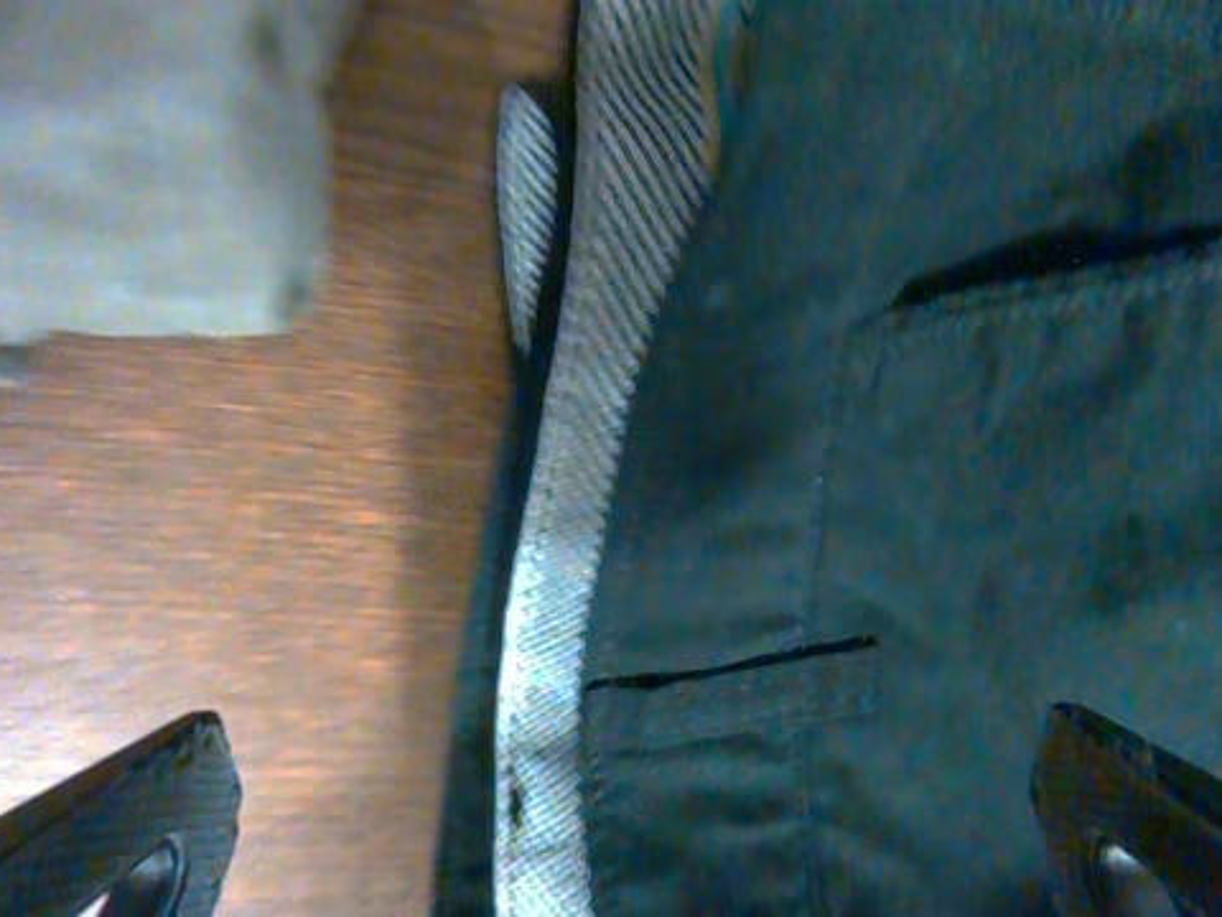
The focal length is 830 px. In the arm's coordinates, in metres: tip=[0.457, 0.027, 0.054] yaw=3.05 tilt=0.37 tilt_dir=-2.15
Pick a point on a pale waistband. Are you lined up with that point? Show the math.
Pale waistband: pixel (599, 459)
Spot straight below the gripper: (579, 604)
Gap right in the image ≈ 0.004 m
Gap up in the image ≈ 0.027 m
Image right, in the arm's axes = (cos(yaw), sin(yaw)) = (cos(3.05), sin(3.05)) = (-0.996, 0.091)
Image up, in the arm's axes = (-sin(yaw), cos(yaw)) = (-0.091, -0.996)
Move = gap right · image right + gap up · image up = 0.004 · (-0.996, 0.091) + 0.027 · (-0.091, -0.996) = (-0.006, -0.027) m
Target = tip + move = (0.457, 0.027) + (-0.006, -0.027) = (0.451, 0.000) m
Length of the move = √((-0.006)² + (-0.027)²) = 0.028 m
Lined up (within 0.02 m)? 0.028 ≥ 0.02, so no
